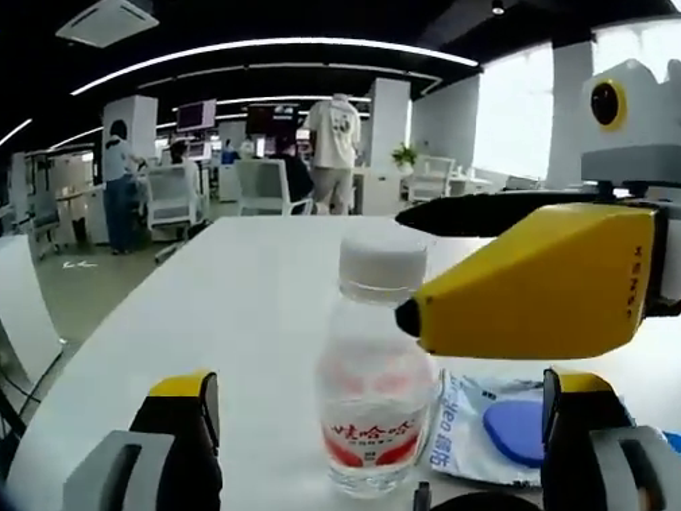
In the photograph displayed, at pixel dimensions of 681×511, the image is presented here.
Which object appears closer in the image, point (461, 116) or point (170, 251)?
point (170, 251)

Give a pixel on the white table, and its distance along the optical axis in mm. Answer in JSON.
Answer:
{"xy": [250, 286], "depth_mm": 449}

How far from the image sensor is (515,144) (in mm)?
3001

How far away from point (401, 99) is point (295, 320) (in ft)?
18.82

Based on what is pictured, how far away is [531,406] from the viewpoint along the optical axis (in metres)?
0.19

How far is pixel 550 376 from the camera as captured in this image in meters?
0.08

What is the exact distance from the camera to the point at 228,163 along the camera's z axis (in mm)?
4895

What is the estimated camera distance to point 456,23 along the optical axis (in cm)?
251.1

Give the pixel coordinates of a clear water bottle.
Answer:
(376, 382)

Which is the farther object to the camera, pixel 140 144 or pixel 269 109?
pixel 140 144

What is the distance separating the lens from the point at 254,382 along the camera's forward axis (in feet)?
0.84

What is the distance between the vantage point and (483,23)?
2.34m

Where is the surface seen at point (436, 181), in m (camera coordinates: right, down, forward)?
(1.079, -0.850, 3.046)

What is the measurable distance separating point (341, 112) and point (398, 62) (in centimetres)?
311.2

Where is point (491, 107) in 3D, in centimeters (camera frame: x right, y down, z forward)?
(218.1, -222.4, 338.4)

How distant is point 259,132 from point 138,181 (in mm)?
1469

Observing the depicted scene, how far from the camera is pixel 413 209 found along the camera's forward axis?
17.2cm

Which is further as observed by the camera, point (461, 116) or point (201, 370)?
point (461, 116)

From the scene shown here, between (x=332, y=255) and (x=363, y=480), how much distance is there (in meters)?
0.48
